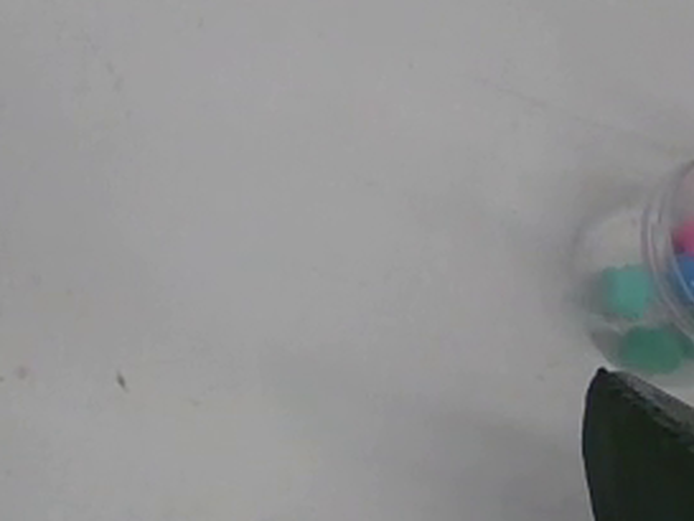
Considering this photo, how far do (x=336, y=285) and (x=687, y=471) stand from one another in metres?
0.324

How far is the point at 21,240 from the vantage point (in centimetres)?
40.3

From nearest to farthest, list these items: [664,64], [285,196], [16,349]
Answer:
1. [16,349]
2. [285,196]
3. [664,64]

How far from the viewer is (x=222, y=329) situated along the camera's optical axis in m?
0.416

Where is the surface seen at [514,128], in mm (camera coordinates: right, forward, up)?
(72, 487, 57)

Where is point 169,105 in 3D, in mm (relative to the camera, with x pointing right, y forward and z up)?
(-72, 440, 62)

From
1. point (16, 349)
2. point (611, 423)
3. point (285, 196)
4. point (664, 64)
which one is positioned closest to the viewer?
point (611, 423)

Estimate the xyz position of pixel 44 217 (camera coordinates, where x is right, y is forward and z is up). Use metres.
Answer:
(-0.114, 0.409, 0.016)

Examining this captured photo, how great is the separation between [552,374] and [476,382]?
0.112ft

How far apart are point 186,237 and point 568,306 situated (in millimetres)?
161

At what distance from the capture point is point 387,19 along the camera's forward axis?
0.486 meters

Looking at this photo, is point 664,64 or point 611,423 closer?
point 611,423

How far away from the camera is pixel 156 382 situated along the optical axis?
401 mm

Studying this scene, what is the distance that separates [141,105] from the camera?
436 millimetres

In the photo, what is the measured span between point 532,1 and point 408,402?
0.203 m

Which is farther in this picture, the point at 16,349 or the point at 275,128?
the point at 275,128

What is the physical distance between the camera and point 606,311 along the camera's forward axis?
456mm

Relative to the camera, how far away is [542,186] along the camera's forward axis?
1.578ft

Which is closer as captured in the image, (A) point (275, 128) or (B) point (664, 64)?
(A) point (275, 128)

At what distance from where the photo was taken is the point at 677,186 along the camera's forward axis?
1.448 ft

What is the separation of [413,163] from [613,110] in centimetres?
10.5

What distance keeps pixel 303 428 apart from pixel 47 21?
0.626 feet

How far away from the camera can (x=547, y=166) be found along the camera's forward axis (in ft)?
1.592
